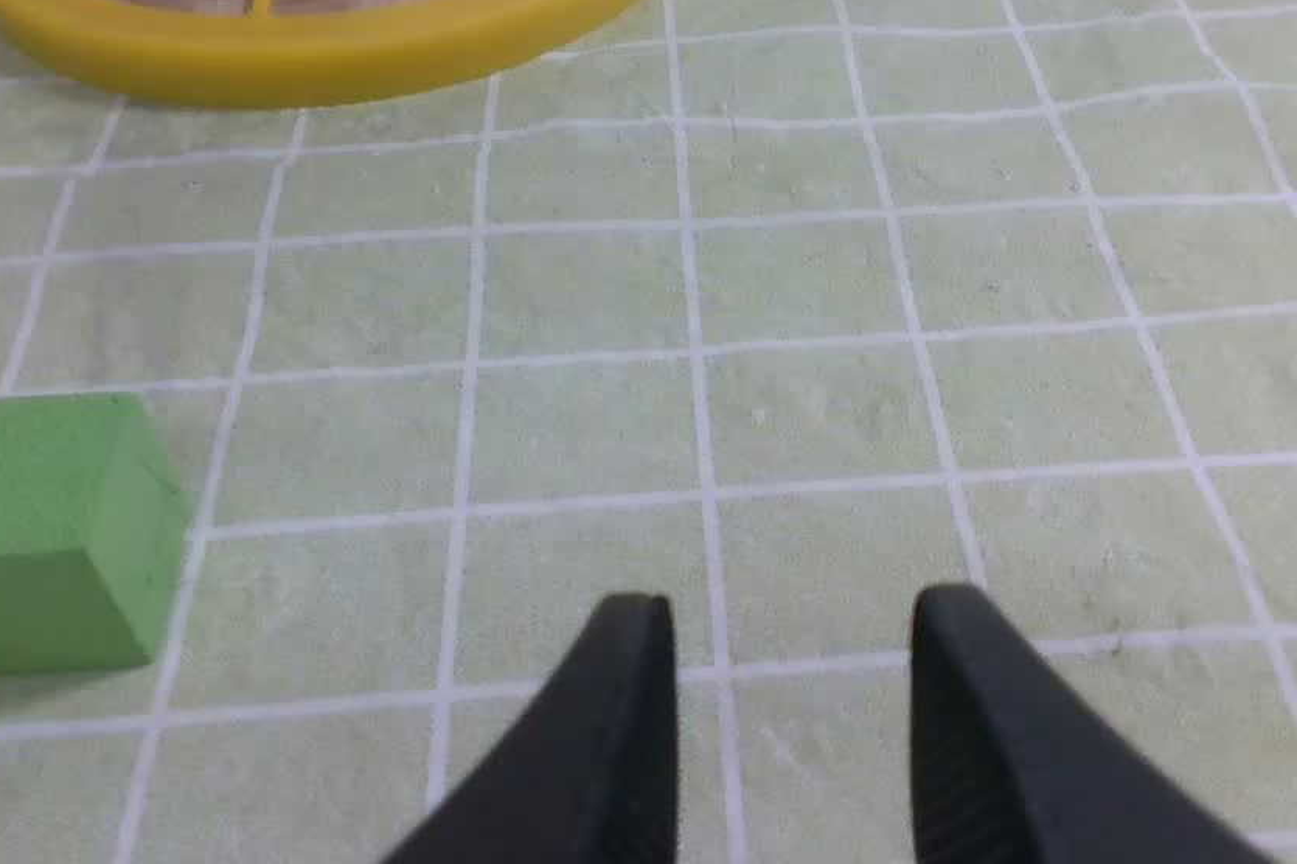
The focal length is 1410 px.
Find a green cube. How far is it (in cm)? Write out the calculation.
Pixel: (28, 563)
Opposite edges: (26, 399), (39, 672)
Apparent size = sqrt((39 - 26)^2 + (672 - 399)^2) = 273 px
Physical size ≈ 4.8 cm
Depth = focal length * physical size / apparent size = 1410 * 4.8 / 273 = 24.8 cm
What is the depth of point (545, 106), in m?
0.369
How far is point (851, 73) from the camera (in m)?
0.379
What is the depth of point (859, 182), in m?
0.346
